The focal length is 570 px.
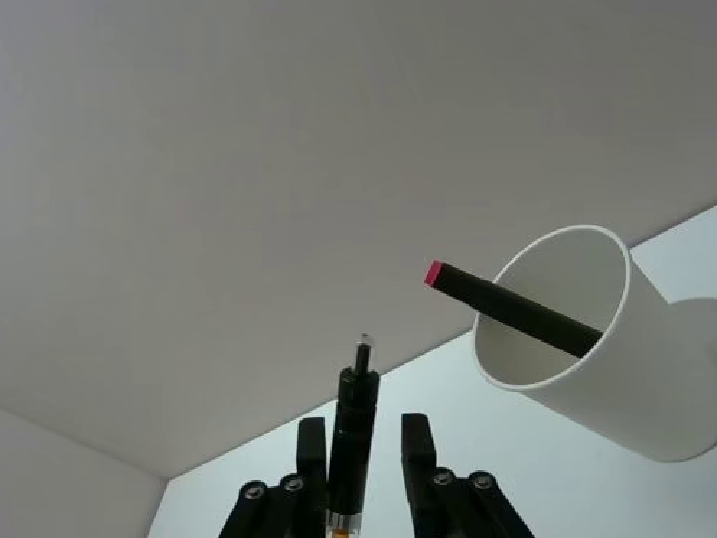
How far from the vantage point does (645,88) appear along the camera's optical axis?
1.022ft

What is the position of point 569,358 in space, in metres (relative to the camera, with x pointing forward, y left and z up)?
(0.311, -0.115, -0.049)

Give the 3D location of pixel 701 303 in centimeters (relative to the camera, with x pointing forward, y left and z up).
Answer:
(33.7, -20.3, -2.0)

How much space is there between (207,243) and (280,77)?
17.2 centimetres

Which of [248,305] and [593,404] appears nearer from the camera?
[593,404]

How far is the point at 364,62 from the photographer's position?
1.066ft

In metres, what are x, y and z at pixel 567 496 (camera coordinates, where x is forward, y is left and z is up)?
(0.344, -0.127, -0.138)

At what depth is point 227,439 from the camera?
748 mm

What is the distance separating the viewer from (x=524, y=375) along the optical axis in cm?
28.9

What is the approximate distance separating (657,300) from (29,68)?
1.276ft

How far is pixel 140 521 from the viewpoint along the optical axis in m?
0.828

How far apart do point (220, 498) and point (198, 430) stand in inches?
3.59

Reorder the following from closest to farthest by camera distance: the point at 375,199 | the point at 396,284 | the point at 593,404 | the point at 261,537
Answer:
the point at 261,537, the point at 593,404, the point at 375,199, the point at 396,284

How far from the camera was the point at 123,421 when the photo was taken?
0.762 m

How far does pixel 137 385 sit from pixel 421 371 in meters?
0.354

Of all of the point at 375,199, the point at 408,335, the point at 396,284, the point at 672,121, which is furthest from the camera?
the point at 408,335

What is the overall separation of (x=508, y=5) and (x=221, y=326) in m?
0.383

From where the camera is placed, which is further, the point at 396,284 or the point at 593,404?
the point at 396,284

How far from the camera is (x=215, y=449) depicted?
0.778m

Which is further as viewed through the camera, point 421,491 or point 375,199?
point 375,199

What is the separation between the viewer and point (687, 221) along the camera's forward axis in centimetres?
37.5

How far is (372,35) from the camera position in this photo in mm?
312

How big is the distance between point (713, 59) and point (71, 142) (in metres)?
0.404
